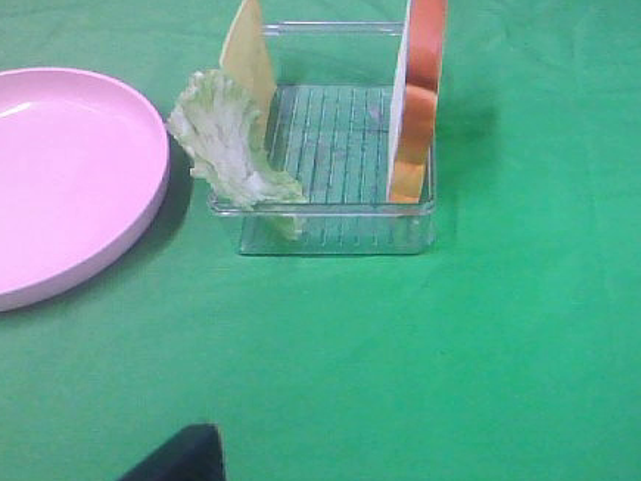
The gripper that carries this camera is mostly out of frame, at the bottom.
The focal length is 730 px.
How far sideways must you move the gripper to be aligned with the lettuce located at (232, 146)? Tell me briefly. Looks like 111 millimetres to the left.
